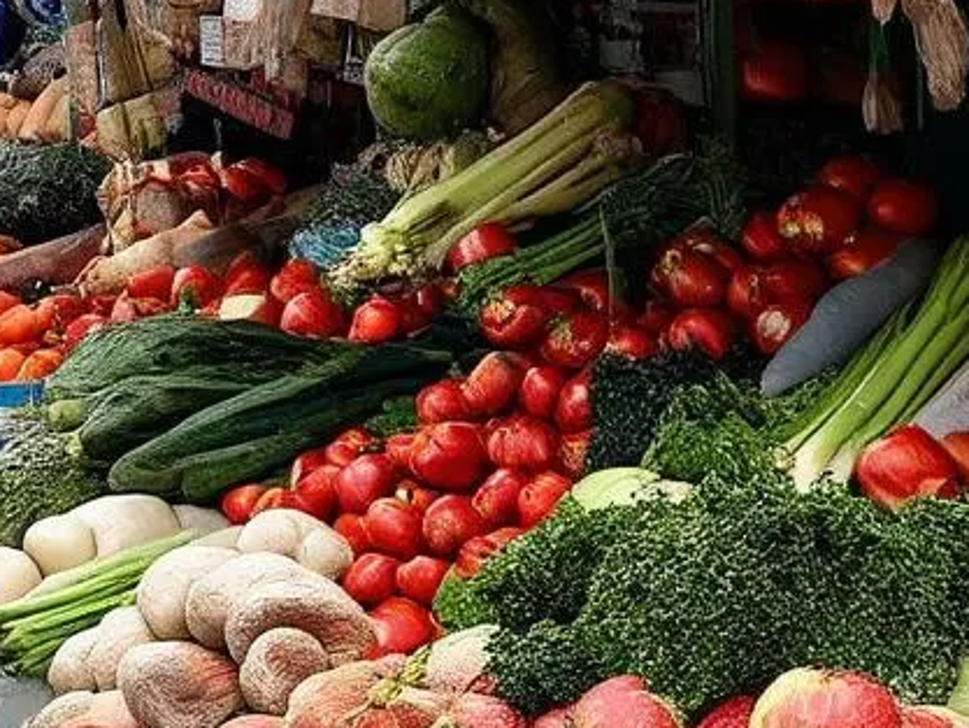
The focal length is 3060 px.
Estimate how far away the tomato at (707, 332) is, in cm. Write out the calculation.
Edge pixels: (667, 323), (748, 346)
Physical span ≈ 17.9 cm
Span in the image = √((748 - 667)² + (346 - 323)²) = 84 px
Depth = focal length × physical span / span in the image = 3060 × 17.9 / 84 = 652.1 cm
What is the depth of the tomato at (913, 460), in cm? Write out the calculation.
Edge pixels: (851, 476), (962, 476)
Physical span ≈ 20.3 cm
Span in the image = 962 - 851 = 111 px
Depth = focal length × physical span / span in the image = 3060 × 20.3 / 111 = 559.6 cm
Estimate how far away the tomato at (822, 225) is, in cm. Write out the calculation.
Edge pixels: (773, 220), (860, 220)
Physical span ≈ 18.6 cm
Span in the image = 860 - 773 = 87 px
Depth = focal length × physical span / span in the image = 3060 × 18.6 / 87 = 654.2 cm
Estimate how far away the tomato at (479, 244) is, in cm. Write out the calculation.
Edge pixels: (445, 262), (512, 237)
Physical span ≈ 17.5 cm
Span in the image = √((512 - 445)² + (262 - 237)²) = 72 px
Depth = focal length × physical span / span in the image = 3060 × 17.5 / 72 = 743.8 cm
